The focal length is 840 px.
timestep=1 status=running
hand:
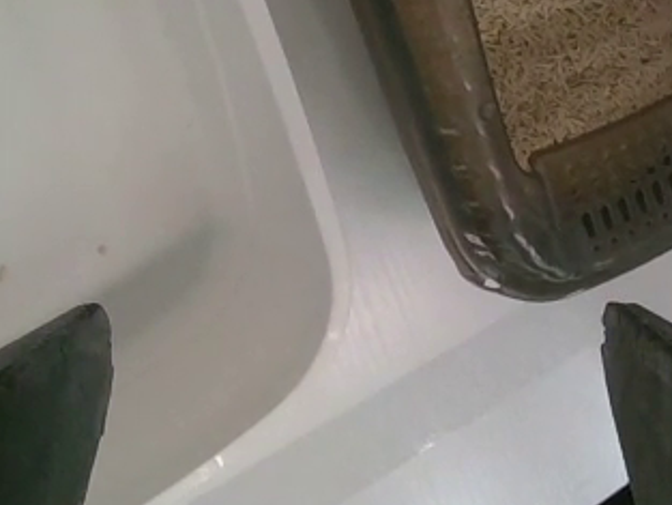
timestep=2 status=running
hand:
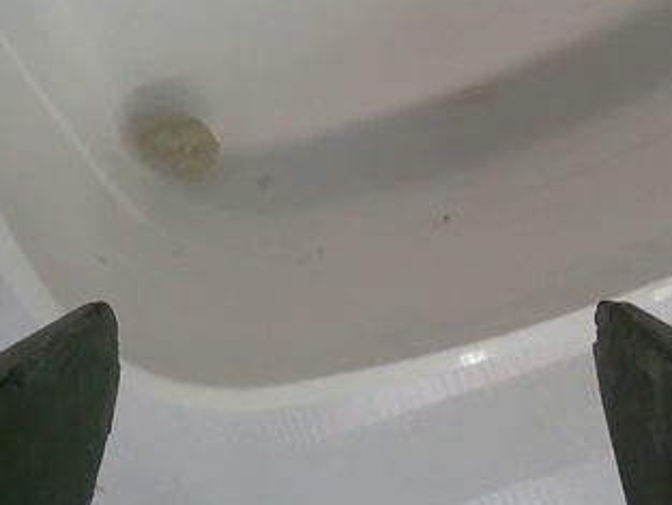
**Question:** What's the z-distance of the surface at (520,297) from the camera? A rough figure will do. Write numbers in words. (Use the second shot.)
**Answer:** twenty-four centimetres

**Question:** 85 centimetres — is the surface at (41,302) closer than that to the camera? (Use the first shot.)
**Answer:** yes

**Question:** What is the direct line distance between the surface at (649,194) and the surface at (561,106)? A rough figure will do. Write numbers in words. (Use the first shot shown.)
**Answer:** six centimetres

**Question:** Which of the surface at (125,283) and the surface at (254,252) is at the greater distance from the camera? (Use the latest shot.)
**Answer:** the surface at (254,252)

